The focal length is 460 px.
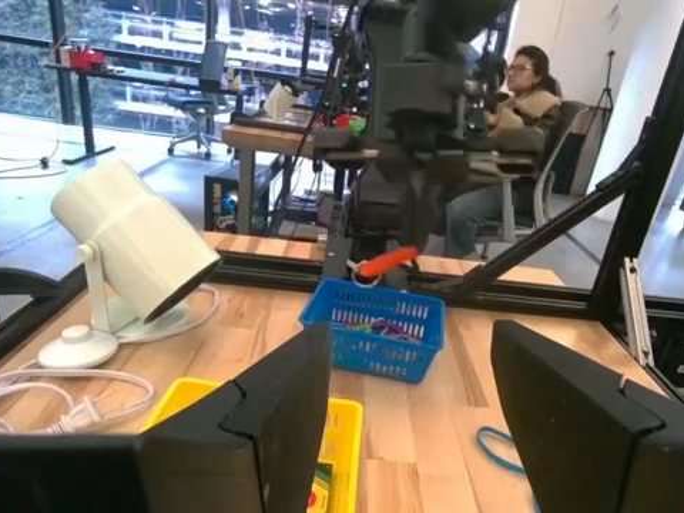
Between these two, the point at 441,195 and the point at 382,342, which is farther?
the point at 382,342

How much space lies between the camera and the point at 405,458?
39.8cm

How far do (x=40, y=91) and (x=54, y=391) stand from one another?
168.11 inches

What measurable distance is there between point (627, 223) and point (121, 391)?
645 millimetres

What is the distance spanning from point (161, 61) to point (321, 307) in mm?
3756

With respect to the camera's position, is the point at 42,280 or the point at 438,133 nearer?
the point at 438,133

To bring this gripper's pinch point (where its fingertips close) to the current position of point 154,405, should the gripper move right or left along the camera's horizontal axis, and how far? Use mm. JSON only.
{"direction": "left", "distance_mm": 188}

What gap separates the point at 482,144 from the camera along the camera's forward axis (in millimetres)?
351

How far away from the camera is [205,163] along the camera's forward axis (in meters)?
4.005

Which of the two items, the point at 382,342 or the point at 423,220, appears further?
the point at 382,342

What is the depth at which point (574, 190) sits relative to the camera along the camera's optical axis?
4.144 meters

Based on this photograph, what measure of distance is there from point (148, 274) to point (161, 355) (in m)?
0.092

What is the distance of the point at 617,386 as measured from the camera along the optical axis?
0.068 metres

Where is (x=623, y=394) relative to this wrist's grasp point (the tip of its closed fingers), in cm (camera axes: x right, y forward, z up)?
(2.4, -4.2, -0.1)

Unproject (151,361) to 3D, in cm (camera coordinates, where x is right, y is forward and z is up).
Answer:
(-19.6, 49.1, -10.9)

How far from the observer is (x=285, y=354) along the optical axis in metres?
0.085

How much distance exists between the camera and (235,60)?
3.624 m

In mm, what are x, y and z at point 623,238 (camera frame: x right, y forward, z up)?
(395, 618, 25)

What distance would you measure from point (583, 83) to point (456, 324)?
399.1 cm

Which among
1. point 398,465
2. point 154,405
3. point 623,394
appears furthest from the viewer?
point 154,405

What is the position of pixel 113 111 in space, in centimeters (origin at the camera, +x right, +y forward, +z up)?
(-184.6, 386.8, 117.2)

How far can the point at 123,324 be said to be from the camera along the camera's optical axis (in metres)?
0.515

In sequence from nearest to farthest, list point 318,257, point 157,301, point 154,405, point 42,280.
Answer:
point 154,405 < point 157,301 < point 42,280 < point 318,257

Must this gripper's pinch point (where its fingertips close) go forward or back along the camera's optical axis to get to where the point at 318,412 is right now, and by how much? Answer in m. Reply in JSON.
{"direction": "back", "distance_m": 0.020}

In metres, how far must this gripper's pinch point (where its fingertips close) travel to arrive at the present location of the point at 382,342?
0.375

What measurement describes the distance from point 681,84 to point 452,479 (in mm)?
538

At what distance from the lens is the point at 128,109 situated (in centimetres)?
385.0
